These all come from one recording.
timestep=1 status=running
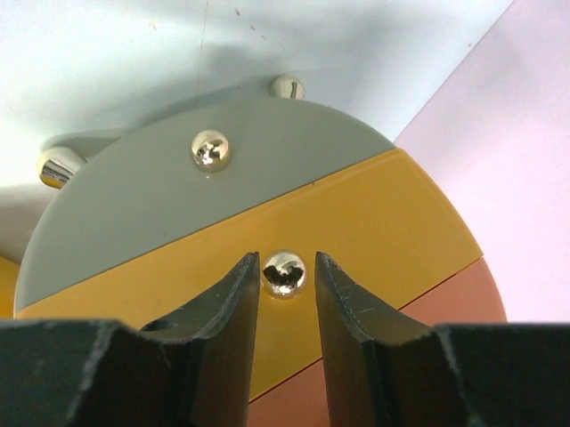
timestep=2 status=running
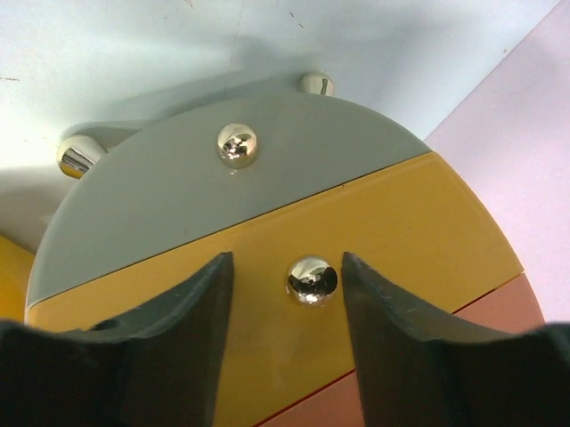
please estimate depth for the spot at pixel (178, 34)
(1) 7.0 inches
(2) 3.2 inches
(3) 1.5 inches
(1) 7.0 inches

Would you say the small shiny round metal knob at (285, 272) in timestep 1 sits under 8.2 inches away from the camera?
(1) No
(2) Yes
(2) Yes

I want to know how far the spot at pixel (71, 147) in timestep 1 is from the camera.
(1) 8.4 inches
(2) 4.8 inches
(1) 8.4 inches

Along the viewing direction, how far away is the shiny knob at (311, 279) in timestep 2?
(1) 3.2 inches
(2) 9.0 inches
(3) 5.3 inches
(3) 5.3 inches

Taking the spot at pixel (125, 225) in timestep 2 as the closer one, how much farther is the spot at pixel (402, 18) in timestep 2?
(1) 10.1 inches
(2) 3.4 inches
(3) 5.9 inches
(2) 3.4 inches

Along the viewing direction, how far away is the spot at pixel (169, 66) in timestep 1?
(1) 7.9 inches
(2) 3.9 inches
(1) 7.9 inches

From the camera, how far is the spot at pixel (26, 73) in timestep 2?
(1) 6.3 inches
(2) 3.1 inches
(1) 6.3 inches

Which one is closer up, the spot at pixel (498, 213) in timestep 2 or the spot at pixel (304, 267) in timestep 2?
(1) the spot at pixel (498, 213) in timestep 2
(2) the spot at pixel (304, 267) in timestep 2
(2) the spot at pixel (304, 267) in timestep 2

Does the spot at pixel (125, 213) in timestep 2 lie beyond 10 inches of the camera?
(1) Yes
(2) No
(2) No

